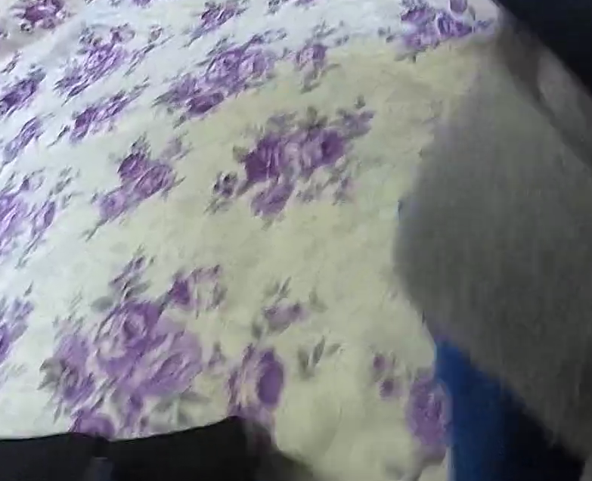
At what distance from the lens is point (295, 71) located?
210mm

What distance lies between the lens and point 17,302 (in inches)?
7.34

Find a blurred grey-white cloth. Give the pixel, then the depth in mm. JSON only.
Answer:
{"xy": [558, 262], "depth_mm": 43}

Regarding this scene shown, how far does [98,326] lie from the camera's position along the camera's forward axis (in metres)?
0.159

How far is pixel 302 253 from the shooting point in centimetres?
14.6

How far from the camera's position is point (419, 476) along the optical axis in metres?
0.096

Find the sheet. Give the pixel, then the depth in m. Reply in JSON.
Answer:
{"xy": [180, 179], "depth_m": 0.192}

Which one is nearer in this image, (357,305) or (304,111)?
(357,305)

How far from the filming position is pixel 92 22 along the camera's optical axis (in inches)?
13.30

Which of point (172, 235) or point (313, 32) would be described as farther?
point (313, 32)

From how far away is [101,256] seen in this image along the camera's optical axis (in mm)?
183

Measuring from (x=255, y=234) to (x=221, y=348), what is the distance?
0.137ft

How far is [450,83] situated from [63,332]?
18.2 centimetres

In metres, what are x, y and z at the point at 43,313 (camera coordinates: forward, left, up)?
(0.175, 0.106, -0.028)

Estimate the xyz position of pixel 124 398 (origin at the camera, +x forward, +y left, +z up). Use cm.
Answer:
(13.5, 5.4, -5.0)

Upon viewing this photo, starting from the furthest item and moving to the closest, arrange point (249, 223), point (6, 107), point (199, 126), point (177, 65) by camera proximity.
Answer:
point (6, 107) → point (177, 65) → point (199, 126) → point (249, 223)

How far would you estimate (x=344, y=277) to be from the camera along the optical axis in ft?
0.445

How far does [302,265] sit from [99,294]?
8.3 cm

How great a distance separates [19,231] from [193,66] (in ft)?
0.447
